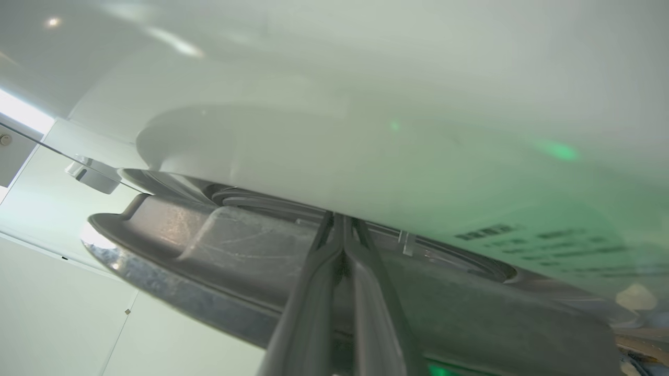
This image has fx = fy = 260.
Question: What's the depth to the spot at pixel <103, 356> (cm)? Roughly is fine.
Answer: About 89 cm.

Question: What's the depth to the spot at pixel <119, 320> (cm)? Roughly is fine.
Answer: About 95 cm.

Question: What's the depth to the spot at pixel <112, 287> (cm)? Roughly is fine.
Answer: About 99 cm.

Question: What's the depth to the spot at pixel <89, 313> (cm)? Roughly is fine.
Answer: About 93 cm.

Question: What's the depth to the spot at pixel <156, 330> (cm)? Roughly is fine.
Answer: About 96 cm.

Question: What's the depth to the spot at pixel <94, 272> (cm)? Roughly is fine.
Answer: About 99 cm.

